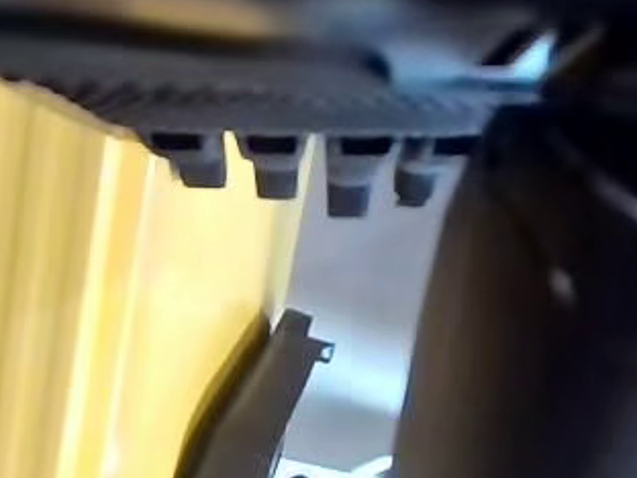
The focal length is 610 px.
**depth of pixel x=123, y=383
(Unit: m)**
0.153

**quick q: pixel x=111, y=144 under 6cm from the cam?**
no

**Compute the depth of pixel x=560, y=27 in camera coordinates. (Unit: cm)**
5.1

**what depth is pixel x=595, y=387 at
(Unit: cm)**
4.3

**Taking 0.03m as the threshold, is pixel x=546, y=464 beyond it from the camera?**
yes

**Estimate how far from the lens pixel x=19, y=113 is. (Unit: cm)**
12.3

